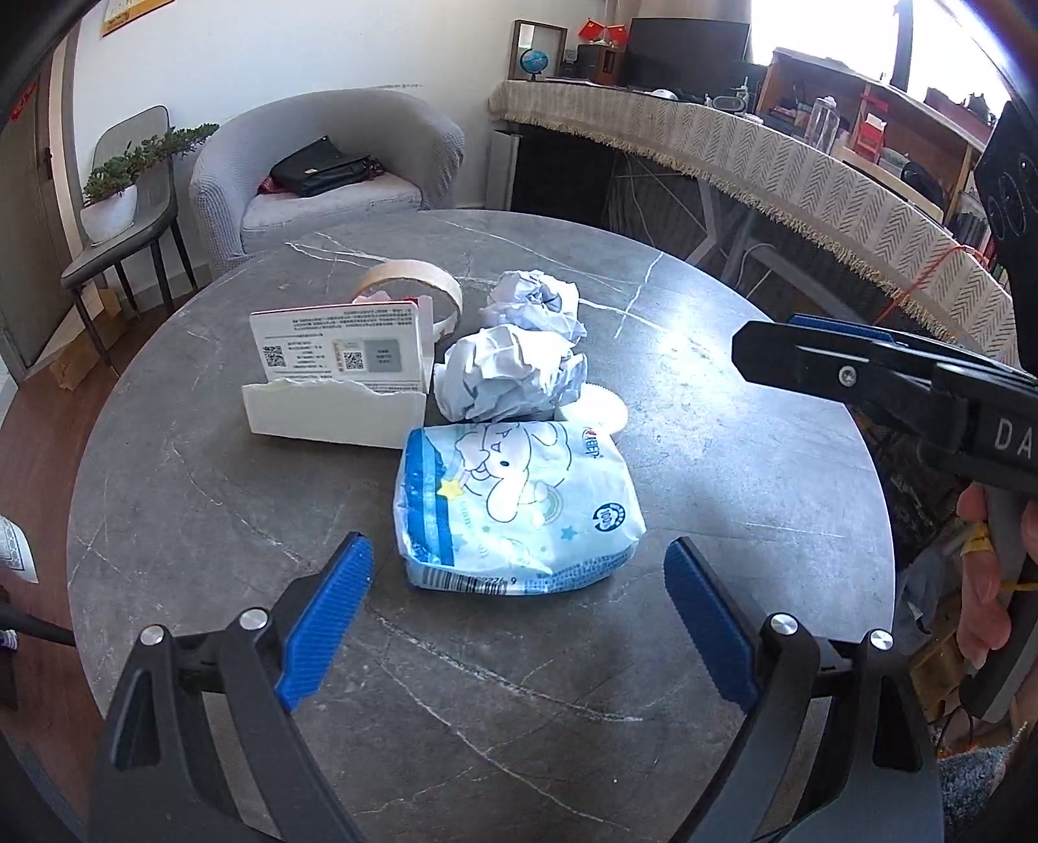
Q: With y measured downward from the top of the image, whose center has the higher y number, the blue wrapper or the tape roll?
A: The blue wrapper
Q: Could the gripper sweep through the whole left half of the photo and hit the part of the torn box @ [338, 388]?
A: Yes
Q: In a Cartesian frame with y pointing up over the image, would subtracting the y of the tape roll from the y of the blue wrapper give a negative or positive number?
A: Negative
